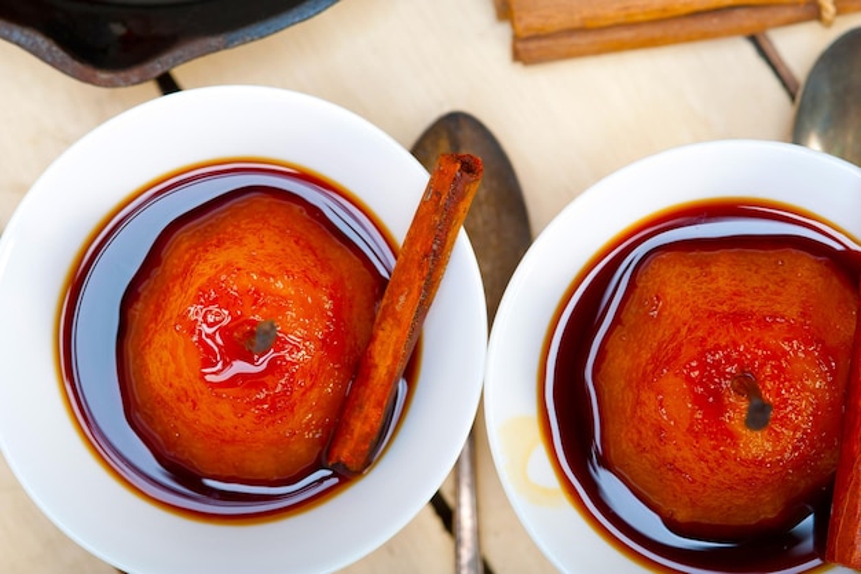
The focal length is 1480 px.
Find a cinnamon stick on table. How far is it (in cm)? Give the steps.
Position in the image: (403, 311)
Endpoints: (343, 471), (464, 154)
Apparent size = √((464 - 343)² + (471 - 154)²) = 339 px
Physical size ≈ 8.0 cm
Distance = focal length · physical size / apparent size = 1480 · 8.0 / 339 = 34.9 cm
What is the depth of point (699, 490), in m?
0.361
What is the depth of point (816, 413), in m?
0.353
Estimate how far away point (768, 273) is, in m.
0.362
